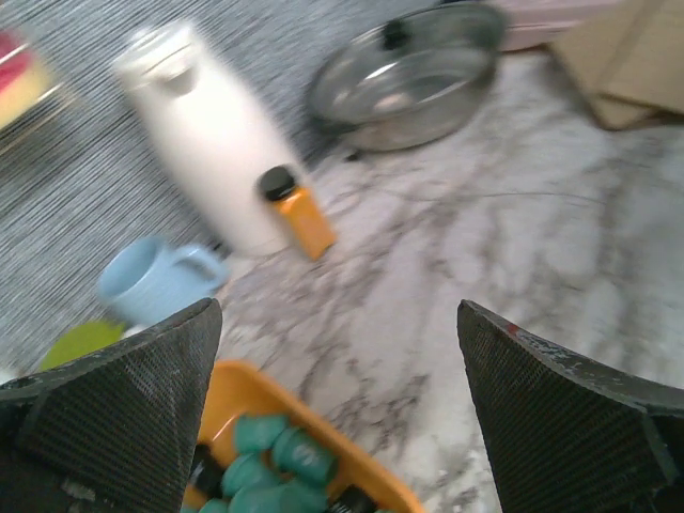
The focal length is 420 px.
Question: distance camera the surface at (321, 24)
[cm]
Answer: The camera is 63.0 centimetres from the surface at (321, 24).

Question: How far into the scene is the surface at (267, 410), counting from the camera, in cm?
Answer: It's roughly 36.4 centimetres from the lens.

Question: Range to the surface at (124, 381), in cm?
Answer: It's roughly 8.7 centimetres from the lens.

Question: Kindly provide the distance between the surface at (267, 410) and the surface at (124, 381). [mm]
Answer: Best guess: 298 millimetres.

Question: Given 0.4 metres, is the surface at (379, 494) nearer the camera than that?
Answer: Yep.

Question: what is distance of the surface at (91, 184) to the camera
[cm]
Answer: That's 48.5 centimetres.

